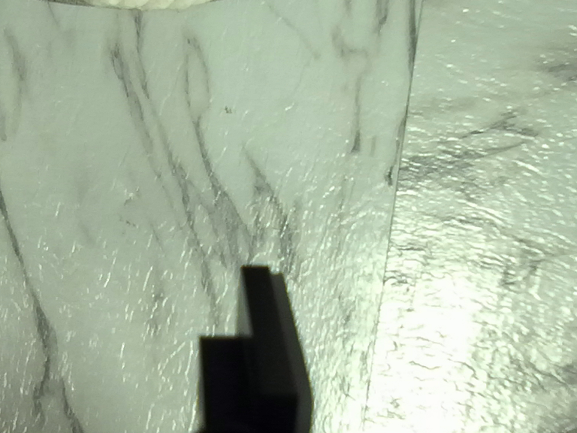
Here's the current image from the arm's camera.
The spot at [240, 249] sits 50.0 cm from the camera.
The estimated depth of the spot at [228, 240] from the camera is 49.8 cm.
Looking through the camera, the spot at [212, 283] is about 49.7 cm away.
The spot at [80, 285] sits 47.6 cm from the camera.
The spot at [12, 134] appears at a camera distance of 46.0 cm.
The scene depth at the spot at [82, 282] is 47.6 cm.
Between the spot at [333, 78] and the spot at [80, 285], the distance is 19.6 cm.
distance from the spot at [82, 282] to the spot at [212, 283] is roughly 8.0 cm
